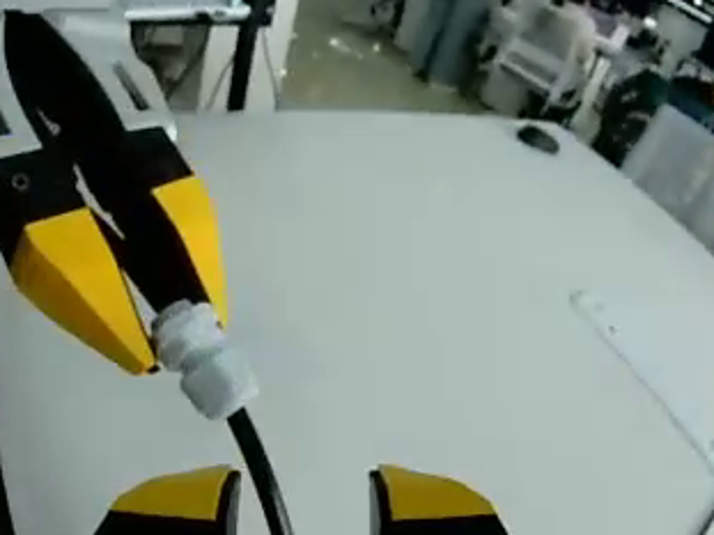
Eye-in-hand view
Tell me whether the spot at pixel (621,8) is closer to the camera than the spot at pixel (396,476). True or false?
Answer: False
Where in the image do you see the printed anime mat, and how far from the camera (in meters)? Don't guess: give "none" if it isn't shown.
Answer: none
Tell me if the gland is beyond 0.05 m from the camera. True or false? Don't guess: give "none" if it isn't shown.
Answer: True
